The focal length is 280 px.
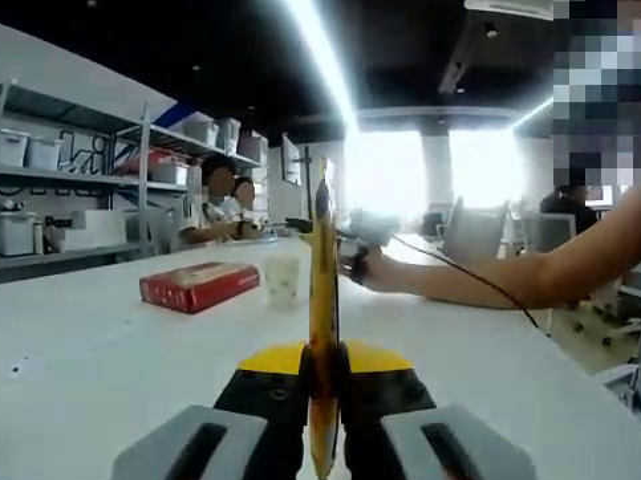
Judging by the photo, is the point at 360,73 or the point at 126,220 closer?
the point at 126,220

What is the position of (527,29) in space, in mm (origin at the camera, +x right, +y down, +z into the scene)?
(2157, -2139, 1665)

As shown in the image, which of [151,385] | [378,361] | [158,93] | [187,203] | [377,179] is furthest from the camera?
[377,179]

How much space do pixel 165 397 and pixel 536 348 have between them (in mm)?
400

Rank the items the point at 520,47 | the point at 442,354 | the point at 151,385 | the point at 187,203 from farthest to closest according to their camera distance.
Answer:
the point at 520,47
the point at 187,203
the point at 442,354
the point at 151,385

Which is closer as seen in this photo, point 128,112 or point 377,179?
point 128,112

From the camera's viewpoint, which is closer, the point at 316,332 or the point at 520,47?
the point at 316,332

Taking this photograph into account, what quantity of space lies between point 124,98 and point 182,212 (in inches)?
85.11

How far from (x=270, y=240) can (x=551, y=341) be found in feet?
5.37

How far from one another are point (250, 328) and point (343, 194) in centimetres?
471.4

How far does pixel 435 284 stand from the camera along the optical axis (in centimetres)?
45.4

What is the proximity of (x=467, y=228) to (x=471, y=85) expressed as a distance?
355.4 centimetres

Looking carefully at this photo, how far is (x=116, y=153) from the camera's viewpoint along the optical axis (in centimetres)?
235.5

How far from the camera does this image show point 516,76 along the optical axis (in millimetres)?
2686

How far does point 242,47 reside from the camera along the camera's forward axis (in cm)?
245.8

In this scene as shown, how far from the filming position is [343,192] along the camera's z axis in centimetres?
499.3

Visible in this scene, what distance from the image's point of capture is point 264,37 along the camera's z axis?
233.9cm

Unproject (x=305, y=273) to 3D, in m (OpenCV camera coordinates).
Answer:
(-0.043, 0.098, 0.808)

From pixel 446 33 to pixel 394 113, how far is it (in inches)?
84.42

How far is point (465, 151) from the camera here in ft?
14.59

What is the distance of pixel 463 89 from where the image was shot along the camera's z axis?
3457 millimetres

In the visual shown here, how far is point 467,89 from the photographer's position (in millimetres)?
3428

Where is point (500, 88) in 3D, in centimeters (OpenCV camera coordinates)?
(275.4, -226.3, 314.8)
